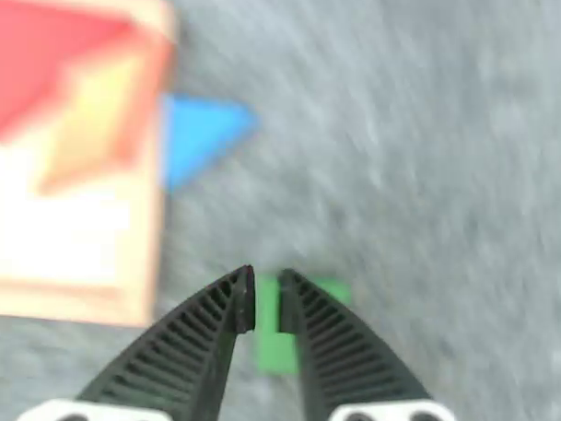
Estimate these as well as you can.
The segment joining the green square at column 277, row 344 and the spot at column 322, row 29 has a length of 13.3 cm.
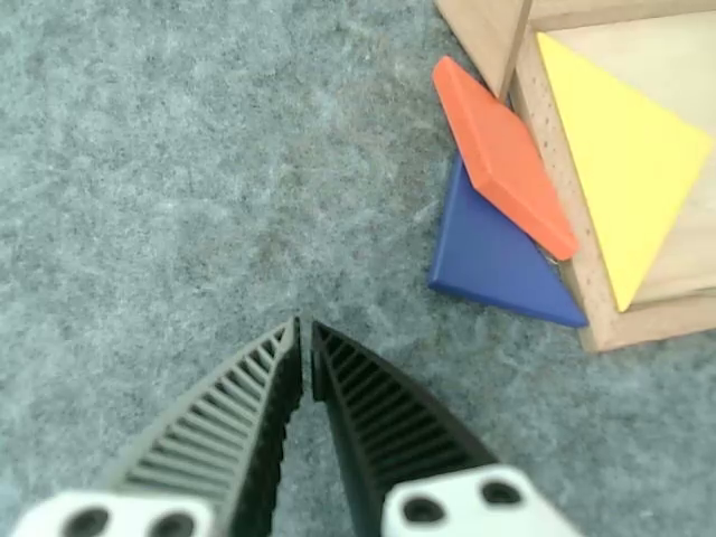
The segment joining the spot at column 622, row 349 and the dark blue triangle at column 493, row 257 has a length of 4.8 cm.
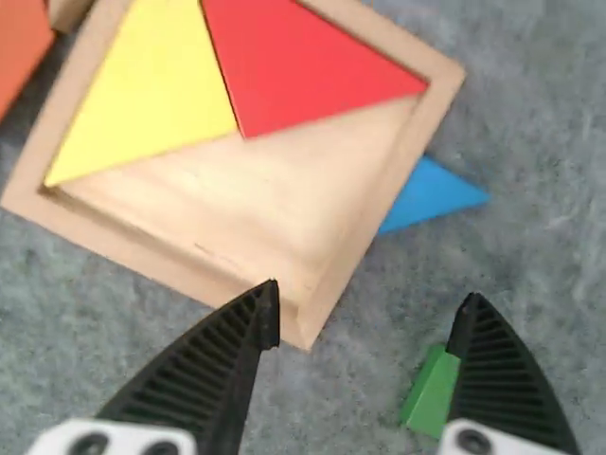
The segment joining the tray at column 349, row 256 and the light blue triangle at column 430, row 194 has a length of 3.9 cm.
